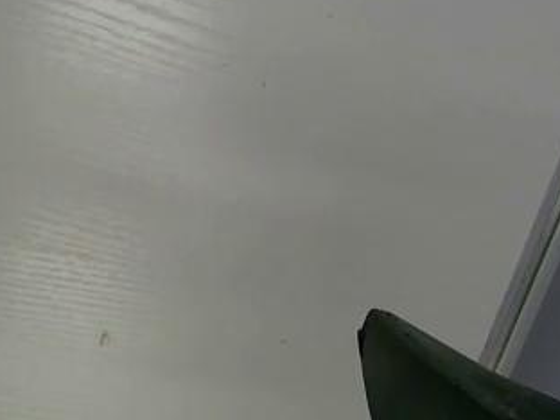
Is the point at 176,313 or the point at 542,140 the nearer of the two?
the point at 176,313

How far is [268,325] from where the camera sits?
32.4 centimetres

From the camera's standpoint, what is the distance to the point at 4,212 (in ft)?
0.875

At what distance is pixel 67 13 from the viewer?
0.844ft

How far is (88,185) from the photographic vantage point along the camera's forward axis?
277mm

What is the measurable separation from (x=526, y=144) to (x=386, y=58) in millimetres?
87

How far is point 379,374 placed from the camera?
141 mm

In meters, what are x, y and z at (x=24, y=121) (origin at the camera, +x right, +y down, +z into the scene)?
(-0.097, -0.034, 0.261)

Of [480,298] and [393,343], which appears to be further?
[480,298]

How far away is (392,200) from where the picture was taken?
331 millimetres

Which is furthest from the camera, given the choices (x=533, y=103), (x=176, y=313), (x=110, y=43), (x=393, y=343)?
(x=533, y=103)

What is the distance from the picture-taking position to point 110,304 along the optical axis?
293 mm

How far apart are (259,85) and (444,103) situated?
0.288ft

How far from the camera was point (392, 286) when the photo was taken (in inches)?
13.54

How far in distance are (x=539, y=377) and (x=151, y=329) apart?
0.706ft

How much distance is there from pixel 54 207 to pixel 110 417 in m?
0.100

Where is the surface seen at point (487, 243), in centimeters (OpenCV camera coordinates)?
(9.9, 1.6, 35.8)

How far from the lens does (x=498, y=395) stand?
10.2 centimetres

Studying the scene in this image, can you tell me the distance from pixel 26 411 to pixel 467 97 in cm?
23.9

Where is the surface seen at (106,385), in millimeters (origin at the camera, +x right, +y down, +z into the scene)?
(-76, 77, 302)

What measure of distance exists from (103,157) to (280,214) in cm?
8.2

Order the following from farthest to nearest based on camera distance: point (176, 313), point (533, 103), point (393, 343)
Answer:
1. point (533, 103)
2. point (176, 313)
3. point (393, 343)

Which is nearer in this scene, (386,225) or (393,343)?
(393,343)
